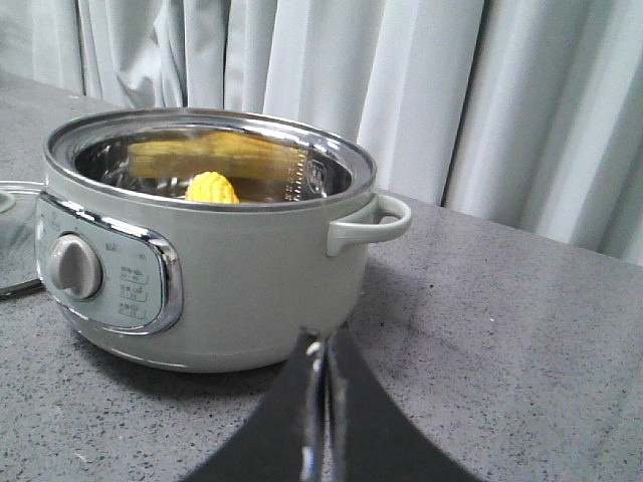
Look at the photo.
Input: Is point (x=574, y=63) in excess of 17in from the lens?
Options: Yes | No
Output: Yes
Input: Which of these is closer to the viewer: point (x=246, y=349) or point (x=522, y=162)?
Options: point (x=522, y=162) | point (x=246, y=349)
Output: point (x=246, y=349)
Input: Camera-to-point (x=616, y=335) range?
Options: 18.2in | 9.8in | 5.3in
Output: 18.2in
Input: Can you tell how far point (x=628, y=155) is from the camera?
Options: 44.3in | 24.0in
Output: 24.0in
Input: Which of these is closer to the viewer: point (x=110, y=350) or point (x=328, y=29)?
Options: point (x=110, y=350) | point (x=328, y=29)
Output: point (x=110, y=350)
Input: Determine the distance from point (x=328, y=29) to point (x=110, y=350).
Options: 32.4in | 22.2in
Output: 22.2in
